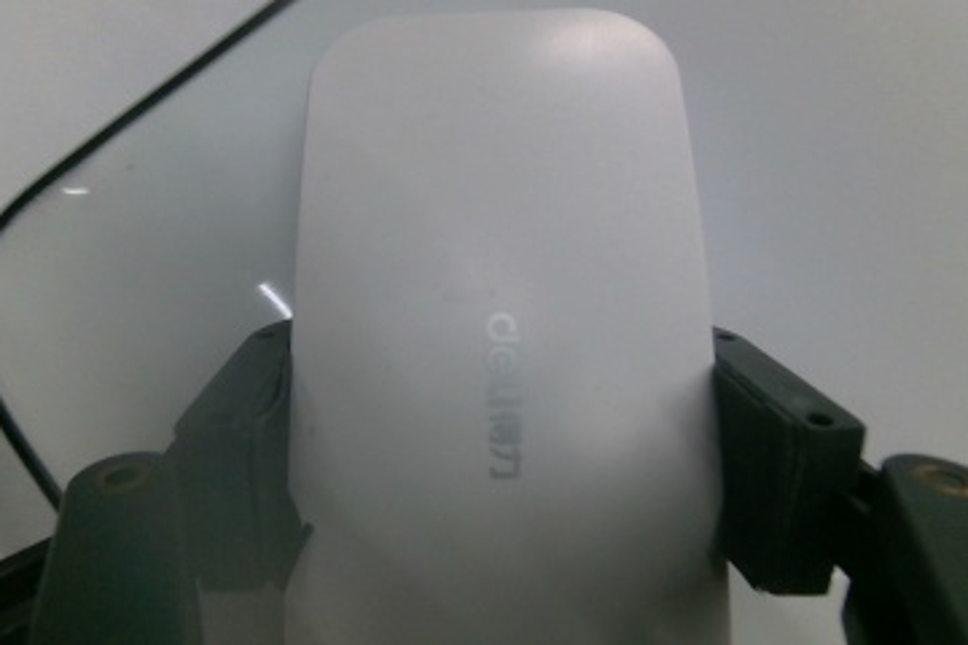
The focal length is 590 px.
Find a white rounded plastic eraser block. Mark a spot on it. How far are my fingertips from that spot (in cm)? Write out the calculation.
Where the fingertips would meet: at (480, 356), depth ≈ 11.2 cm
White rounded plastic eraser block: at (504, 447), depth ≈ 7.7 cm
Ahead = object depth - fingertip depth = 7.7 - 11.2 = -3.5 cm
Right of the fingertips ≈ 0.0 cm
Down from the fingertips ≈ 1.0 cm
Total distance = √(ahead² + right² + down²) = √((-3.5)² + 0.0² + 1.0²) = 3.6 cm
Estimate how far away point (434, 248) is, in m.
0.08
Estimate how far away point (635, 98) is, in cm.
9.0
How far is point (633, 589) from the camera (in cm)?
7.4
